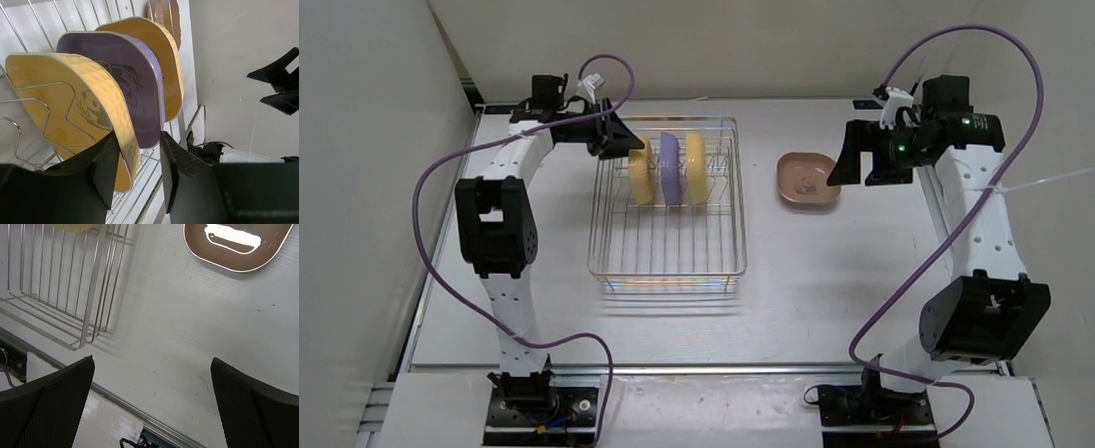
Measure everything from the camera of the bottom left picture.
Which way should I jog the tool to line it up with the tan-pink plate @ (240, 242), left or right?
Right.

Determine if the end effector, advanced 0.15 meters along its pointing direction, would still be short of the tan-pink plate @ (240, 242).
Yes.

